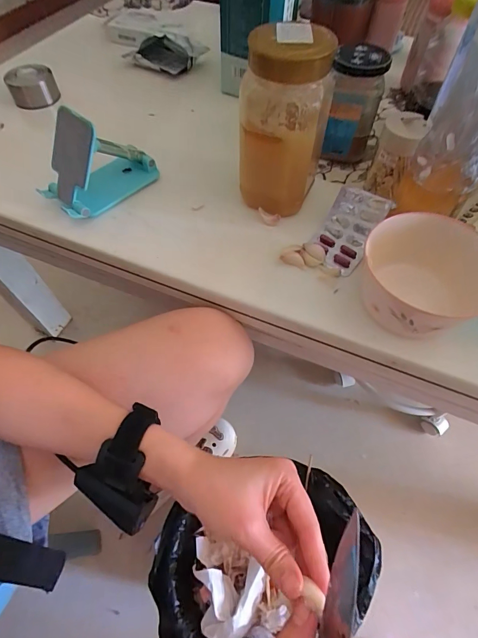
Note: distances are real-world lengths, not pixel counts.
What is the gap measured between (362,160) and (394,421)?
21.40 inches

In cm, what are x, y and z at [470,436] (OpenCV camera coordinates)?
(47.8, 24.3, 71.8)

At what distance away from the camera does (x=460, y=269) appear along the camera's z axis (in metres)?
0.283

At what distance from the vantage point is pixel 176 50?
584mm

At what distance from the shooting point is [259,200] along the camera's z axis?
1.291ft

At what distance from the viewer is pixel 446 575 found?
0.609 m

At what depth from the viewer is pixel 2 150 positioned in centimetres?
48.3

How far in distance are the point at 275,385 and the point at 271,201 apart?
504mm

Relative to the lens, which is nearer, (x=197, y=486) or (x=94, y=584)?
(x=197, y=486)

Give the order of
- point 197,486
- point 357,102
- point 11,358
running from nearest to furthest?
point 197,486
point 11,358
point 357,102

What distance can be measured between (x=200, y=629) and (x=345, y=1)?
828 millimetres

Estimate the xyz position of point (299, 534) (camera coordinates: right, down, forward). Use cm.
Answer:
(4.1, 14.7, 23.8)

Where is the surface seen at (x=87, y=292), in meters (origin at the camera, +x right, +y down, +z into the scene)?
(-0.388, -0.068, 0.892)

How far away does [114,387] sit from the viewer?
314 mm

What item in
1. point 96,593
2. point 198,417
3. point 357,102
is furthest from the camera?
point 96,593

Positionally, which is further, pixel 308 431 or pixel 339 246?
pixel 308 431

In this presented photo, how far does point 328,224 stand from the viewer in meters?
0.383

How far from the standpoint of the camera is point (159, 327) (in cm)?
33.6

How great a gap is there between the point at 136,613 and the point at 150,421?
517mm

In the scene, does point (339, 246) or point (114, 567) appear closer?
point (339, 246)

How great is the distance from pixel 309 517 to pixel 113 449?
0.151 m

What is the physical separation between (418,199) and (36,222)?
404mm

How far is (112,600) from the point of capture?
23.32 inches
